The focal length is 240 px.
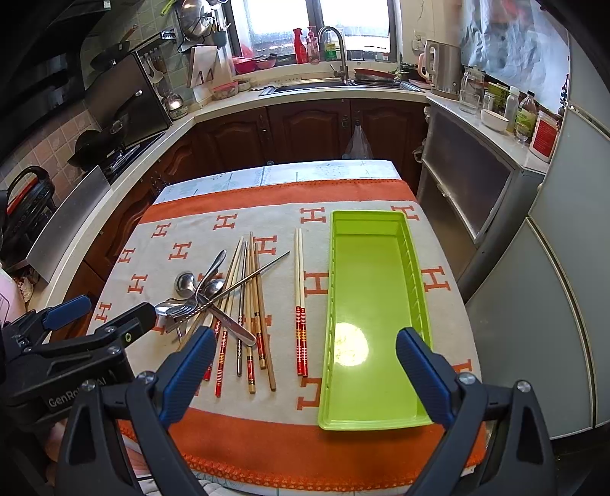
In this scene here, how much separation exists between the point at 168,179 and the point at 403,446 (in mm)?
995

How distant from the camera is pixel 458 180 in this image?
0.69 metres

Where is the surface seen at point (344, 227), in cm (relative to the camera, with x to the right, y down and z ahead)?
(6.3, -5.8, 37.2)

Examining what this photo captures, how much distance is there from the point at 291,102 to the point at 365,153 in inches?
16.15

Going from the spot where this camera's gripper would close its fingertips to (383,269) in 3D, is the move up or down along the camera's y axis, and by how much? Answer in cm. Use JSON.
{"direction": "up", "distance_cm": 2.7}

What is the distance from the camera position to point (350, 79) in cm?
102.9

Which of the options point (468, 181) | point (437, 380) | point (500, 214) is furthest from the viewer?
point (468, 181)

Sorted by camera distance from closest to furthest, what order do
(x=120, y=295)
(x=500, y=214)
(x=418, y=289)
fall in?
1. (x=418, y=289)
2. (x=120, y=295)
3. (x=500, y=214)

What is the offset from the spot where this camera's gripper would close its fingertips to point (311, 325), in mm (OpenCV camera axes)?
(6, 43, 164)

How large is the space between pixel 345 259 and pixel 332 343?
14.2 centimetres

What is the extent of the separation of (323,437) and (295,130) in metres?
1.08

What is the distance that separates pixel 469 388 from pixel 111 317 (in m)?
0.52

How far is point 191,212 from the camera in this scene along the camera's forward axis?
48.7cm

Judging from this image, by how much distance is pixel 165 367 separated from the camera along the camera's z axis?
0.07 metres

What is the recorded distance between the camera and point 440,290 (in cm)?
29.8

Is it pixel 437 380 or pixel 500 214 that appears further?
pixel 500 214

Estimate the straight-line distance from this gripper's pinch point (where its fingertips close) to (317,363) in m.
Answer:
0.16

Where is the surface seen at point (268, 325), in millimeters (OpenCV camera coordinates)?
(-49, 82, 300)

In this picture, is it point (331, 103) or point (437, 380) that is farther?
point (331, 103)

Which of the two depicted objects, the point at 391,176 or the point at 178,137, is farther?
the point at 178,137

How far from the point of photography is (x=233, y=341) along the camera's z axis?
0.947ft

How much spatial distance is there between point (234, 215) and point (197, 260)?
123 mm

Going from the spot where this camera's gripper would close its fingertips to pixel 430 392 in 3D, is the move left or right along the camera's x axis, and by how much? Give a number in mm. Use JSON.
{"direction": "right", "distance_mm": 49}

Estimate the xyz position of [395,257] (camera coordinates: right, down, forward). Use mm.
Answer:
(140, -8, 343)

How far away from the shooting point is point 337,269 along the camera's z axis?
1.120ft

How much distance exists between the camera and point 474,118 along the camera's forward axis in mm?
548

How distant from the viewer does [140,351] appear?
11.11 inches
